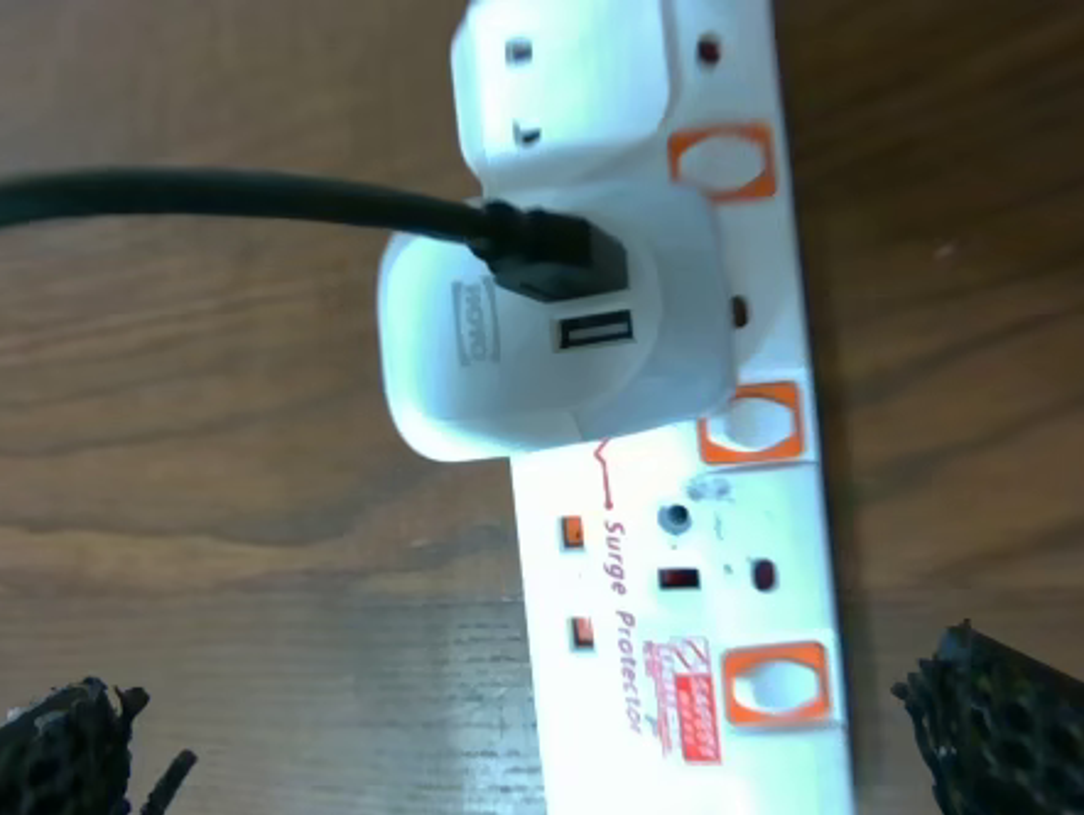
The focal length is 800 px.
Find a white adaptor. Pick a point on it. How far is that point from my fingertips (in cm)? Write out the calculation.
Where the fingertips would meet: pixel (491, 730), depth ≈ 9.5 cm
White adaptor: pixel (526, 376), depth ≈ 14.7 cm
Forward = object depth - fingertip depth = 14.7 - 9.5 = 5.2 cm
Right of the fingertips ≈ 0.6 cm
Down from the fingertips ≈ -4.6 cm
Distance = √(forward² + right² + down²) = √(5.2² + 0.6² + (-4.6)²) = 7.0 cm
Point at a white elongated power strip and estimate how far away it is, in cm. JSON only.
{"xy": [611, 87], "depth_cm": 16.7}
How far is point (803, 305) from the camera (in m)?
0.166
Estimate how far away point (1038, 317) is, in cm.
17.0
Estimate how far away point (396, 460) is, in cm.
22.0
